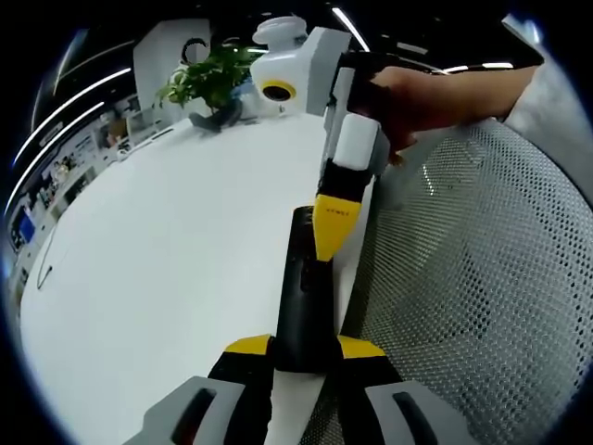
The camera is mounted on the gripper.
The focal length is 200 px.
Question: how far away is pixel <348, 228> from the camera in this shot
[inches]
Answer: I'd say 4.6 in.

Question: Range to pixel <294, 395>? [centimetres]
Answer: It's 9.5 cm away.

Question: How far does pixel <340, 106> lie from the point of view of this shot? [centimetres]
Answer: Around 8.9 cm.

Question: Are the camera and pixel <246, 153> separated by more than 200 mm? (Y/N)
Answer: Y

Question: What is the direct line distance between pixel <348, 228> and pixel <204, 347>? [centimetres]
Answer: roughly 13.6 cm

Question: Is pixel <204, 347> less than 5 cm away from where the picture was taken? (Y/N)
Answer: N

